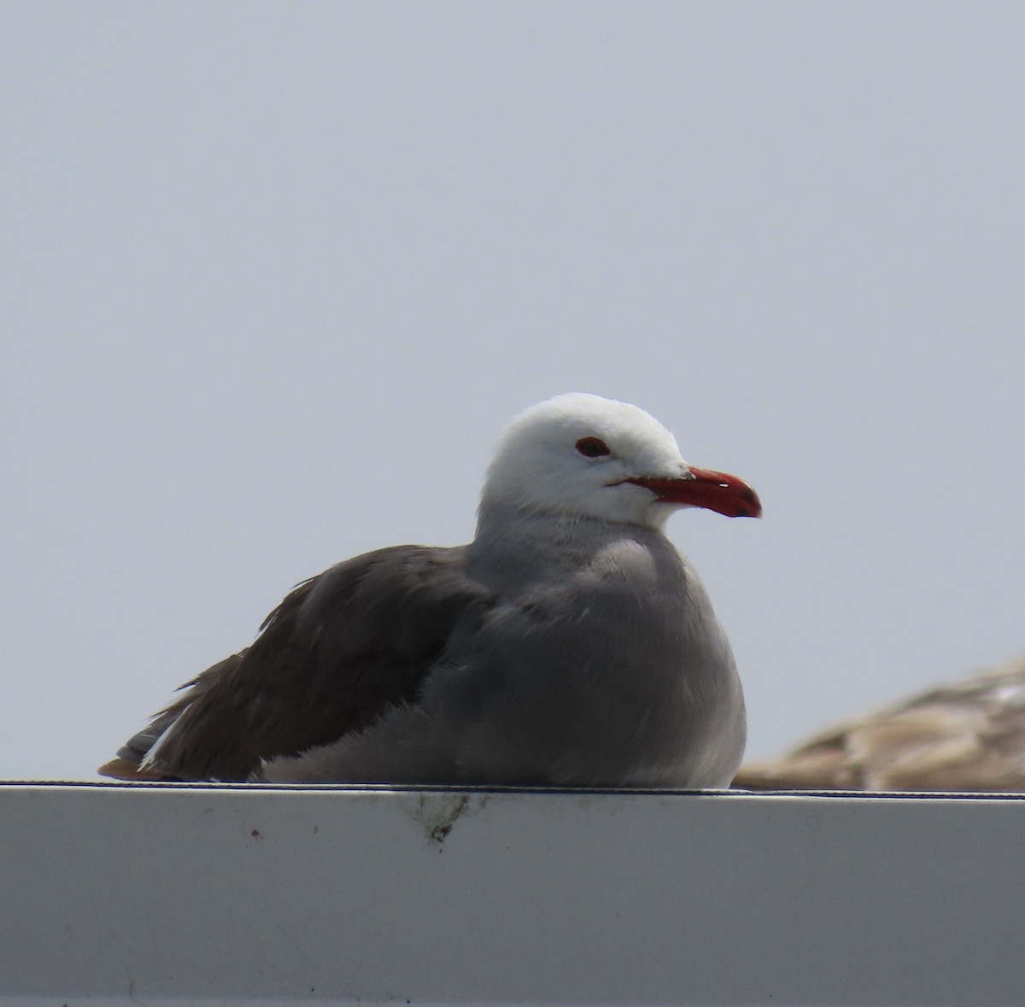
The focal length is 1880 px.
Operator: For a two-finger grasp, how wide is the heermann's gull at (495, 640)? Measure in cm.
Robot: 16.2
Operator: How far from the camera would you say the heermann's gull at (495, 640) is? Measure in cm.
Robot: 82.3
